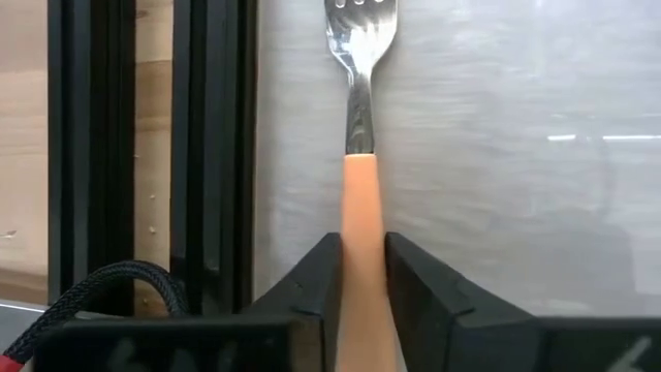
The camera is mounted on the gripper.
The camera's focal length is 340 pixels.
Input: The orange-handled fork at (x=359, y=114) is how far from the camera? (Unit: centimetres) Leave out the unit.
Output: 9.4
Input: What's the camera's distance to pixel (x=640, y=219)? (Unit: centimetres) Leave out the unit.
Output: 8.1
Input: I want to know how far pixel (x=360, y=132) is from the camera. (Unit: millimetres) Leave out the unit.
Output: 94
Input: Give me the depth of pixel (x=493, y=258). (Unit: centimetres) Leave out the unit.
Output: 8.9
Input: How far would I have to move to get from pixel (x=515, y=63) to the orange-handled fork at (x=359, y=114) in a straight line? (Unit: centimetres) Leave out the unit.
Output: 4.3
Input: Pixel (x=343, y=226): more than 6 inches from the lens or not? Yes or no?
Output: no
